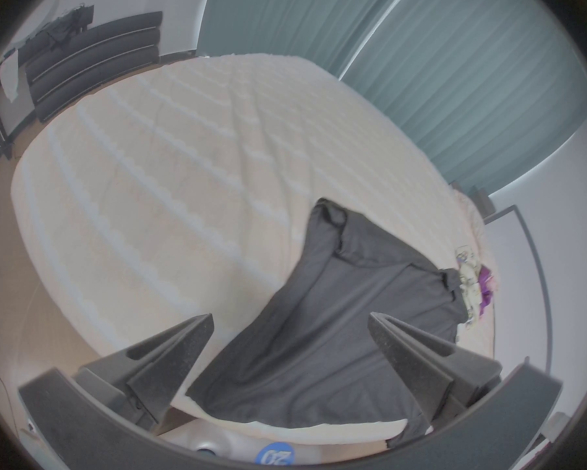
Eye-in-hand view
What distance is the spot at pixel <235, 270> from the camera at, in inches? approx. 7.1 in
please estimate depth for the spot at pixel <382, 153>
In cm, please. approx. 51.5 cm
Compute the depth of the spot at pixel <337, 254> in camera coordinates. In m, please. approx. 0.244 m
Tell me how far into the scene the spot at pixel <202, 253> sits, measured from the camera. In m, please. approx. 0.171 m
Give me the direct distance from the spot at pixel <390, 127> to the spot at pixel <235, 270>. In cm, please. approx. 106.5 cm
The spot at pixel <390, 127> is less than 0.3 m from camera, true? no
